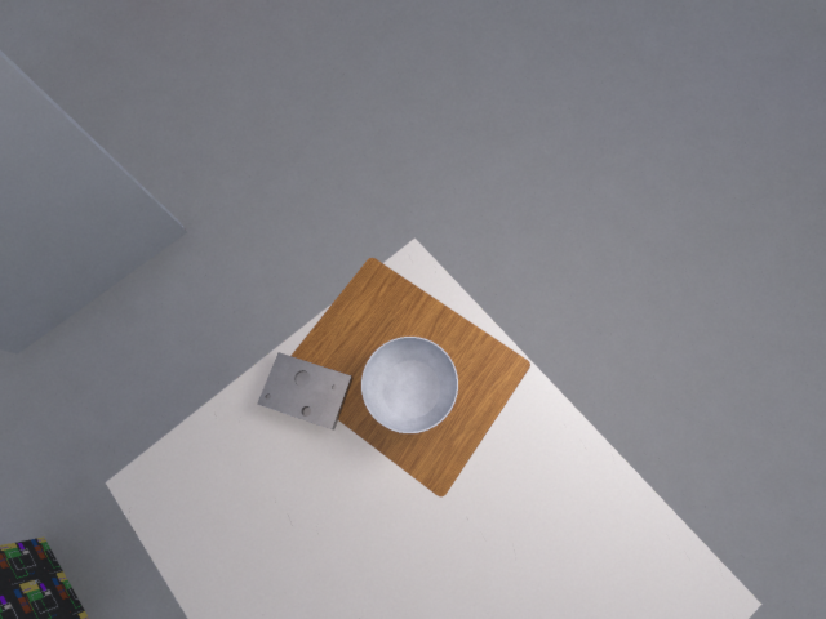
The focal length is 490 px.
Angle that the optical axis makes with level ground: 73°
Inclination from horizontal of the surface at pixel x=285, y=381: 0°
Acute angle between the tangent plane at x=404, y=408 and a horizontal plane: 0°
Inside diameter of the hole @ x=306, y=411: 0.7 in
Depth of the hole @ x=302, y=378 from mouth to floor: 0.4 in
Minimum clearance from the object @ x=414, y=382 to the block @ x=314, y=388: 1.4 in
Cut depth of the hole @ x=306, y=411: 0.6 in
